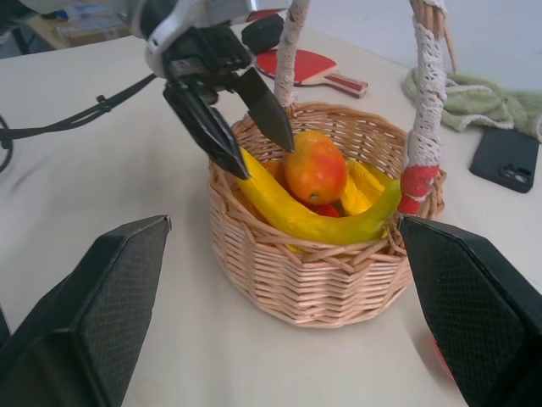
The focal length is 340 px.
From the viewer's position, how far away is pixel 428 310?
83mm

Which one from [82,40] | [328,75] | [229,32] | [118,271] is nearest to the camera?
[118,271]

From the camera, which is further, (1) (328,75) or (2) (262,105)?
(1) (328,75)

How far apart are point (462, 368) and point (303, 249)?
0.477ft

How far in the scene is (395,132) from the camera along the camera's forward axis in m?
0.34

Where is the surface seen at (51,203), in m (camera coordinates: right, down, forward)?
(-0.228, 0.002, 0.359)

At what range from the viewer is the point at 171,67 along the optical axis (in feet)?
0.66

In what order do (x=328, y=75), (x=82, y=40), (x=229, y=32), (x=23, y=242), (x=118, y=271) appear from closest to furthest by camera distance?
(x=118, y=271) < (x=229, y=32) < (x=23, y=242) < (x=328, y=75) < (x=82, y=40)

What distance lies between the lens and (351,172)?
0.35m

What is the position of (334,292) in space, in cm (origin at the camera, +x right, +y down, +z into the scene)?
(4.9, 6.3, 23.1)

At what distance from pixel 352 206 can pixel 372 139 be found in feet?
0.28

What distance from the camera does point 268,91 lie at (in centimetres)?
26.3

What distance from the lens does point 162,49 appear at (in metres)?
0.20

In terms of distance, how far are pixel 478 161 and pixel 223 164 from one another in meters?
0.39

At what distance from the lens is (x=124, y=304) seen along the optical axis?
69 mm

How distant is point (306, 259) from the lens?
0.21m

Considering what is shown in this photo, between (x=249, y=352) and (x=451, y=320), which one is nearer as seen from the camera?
(x=451, y=320)

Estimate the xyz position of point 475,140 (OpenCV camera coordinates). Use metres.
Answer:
(0.315, -0.090, 0.495)

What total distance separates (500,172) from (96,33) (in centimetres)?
103.1

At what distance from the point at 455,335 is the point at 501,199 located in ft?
1.37

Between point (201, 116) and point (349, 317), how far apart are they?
18.1cm

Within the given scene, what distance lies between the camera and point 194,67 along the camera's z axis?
205mm

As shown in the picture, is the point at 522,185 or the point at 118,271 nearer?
the point at 118,271
